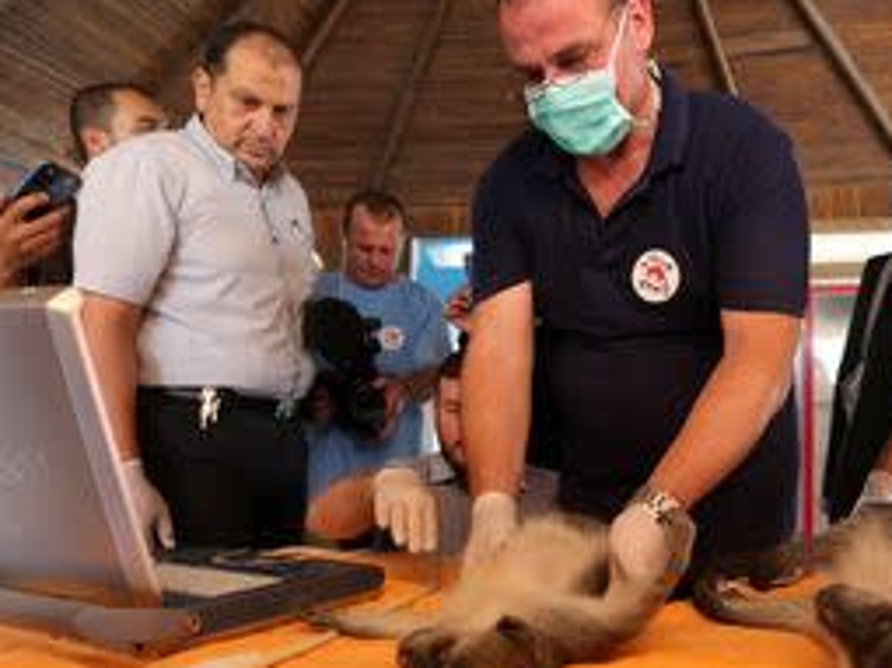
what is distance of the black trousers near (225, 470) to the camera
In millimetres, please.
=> 2184 mm.
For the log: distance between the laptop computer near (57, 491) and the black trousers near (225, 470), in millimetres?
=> 1043 mm.
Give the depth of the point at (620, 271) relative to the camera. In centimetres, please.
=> 171.2 cm.
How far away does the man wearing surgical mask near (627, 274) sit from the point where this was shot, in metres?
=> 1.710 m.
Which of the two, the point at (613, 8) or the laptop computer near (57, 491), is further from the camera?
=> The point at (613, 8).
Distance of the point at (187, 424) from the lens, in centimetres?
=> 215.7 cm.
